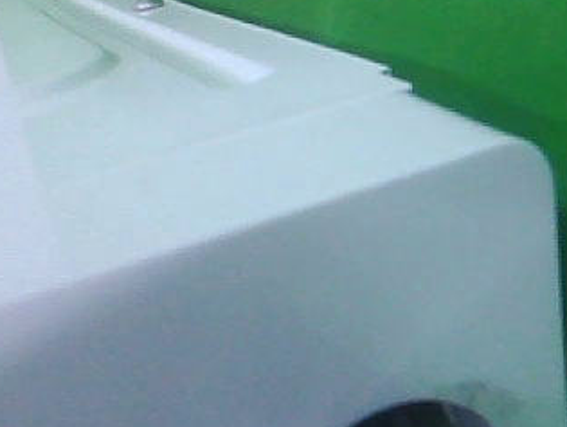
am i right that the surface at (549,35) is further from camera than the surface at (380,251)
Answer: yep
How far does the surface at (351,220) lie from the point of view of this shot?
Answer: about 9.8 centimetres
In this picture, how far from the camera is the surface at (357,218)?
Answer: about 9.8 centimetres
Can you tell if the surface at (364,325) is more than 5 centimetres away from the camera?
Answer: yep
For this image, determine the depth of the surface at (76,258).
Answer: about 9.2 centimetres
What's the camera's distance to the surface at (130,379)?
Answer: about 9.1 centimetres
